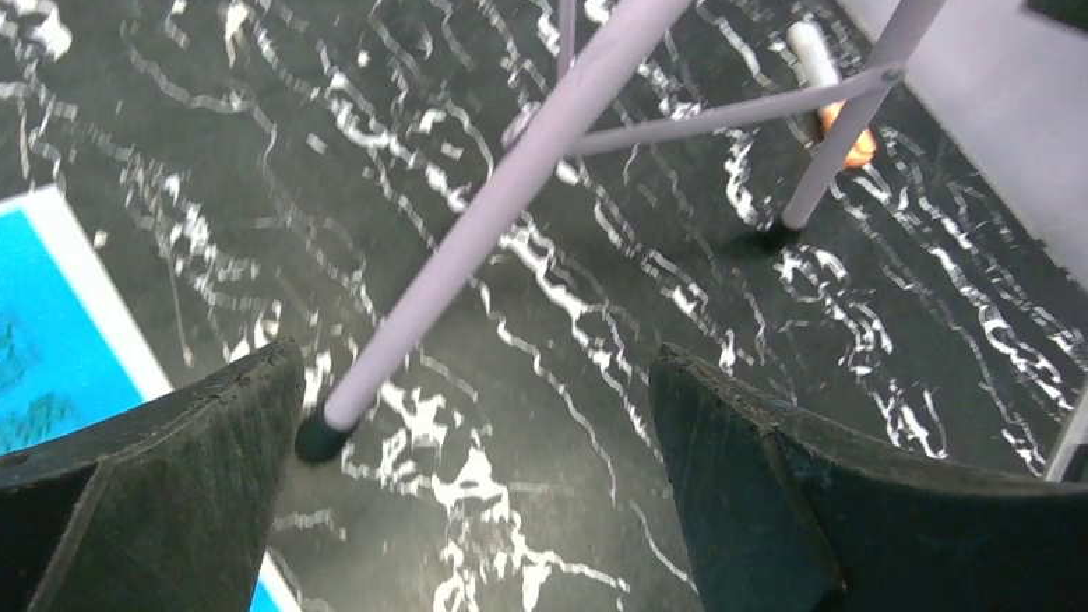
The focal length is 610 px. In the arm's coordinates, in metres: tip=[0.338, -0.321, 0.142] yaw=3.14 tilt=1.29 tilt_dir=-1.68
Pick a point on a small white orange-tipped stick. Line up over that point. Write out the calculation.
Small white orange-tipped stick: at (806, 38)
Going straight down, the gripper lands at: (376, 428)
Error right in the picture ≈ 0.296 m
Error up in the picture ≈ 0.296 m
Picture right, in the arm's axes = (cos(yaw), sin(yaw)) = (cos(3.14), sin(3.14)) = (-1.000, 0.002)
Picture up, in the arm's axes = (-sin(yaw), cos(yaw)) = (-0.002, -1.000)
Move = error right · picture right + error up · picture up = 0.296 · (-1.000, 0.002) + 0.296 · (-0.002, -1.000) = (-0.297, -0.295) m
Target = tip + move = (0.338, -0.321) + (-0.297, -0.295) = (0.041, -0.616) m
Distance to move = √((-0.297)² + (-0.295)²) = 0.419 m
Lined up already (within 0.02 m)? 0.419 ≥ 0.02, so no
